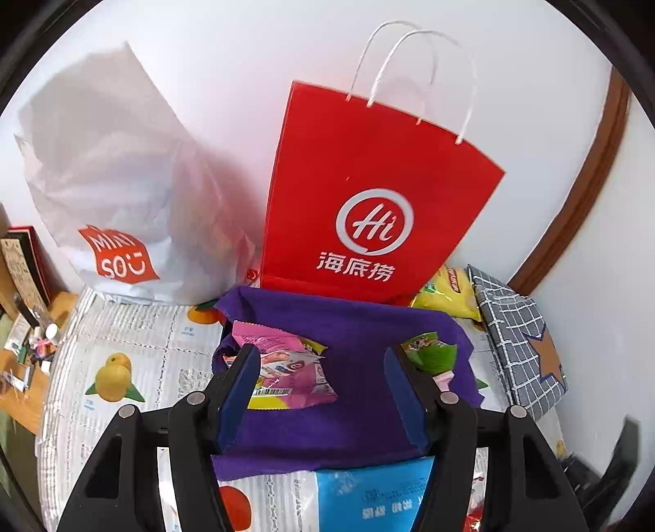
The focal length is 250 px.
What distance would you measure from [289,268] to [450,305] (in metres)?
0.281

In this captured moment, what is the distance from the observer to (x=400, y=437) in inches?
9.70

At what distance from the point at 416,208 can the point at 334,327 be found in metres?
0.186

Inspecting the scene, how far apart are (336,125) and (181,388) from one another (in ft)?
0.986

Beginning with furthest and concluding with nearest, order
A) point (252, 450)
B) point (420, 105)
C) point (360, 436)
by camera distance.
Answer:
point (420, 105) → point (360, 436) → point (252, 450)

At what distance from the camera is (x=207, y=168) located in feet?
0.782

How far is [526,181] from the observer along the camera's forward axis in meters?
0.356

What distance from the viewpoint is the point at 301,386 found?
0.739ft

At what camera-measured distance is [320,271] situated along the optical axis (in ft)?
1.003

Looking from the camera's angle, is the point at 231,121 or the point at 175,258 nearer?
the point at 175,258

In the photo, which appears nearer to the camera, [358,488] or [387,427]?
[358,488]

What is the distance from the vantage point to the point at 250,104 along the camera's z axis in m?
0.246

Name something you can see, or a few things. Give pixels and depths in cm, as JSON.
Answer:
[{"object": "purple cloth", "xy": [360, 409], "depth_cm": 26.7}, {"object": "pink candy", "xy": [444, 377], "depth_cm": 28.0}, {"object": "yellow chips bag", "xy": [450, 290], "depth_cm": 40.2}, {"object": "red paper bag", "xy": [369, 212], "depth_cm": 24.5}, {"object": "green packet", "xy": [430, 352], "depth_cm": 29.9}, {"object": "white plastic bag", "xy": [115, 204], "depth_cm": 14.4}]

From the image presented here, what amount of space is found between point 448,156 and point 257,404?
0.957 feet

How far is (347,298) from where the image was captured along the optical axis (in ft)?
1.110

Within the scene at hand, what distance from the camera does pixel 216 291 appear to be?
29.8 cm

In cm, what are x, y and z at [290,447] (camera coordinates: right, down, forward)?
(-3.3, 16.7, 21.6)

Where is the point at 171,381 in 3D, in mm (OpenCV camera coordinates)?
(-169, 108, 229)
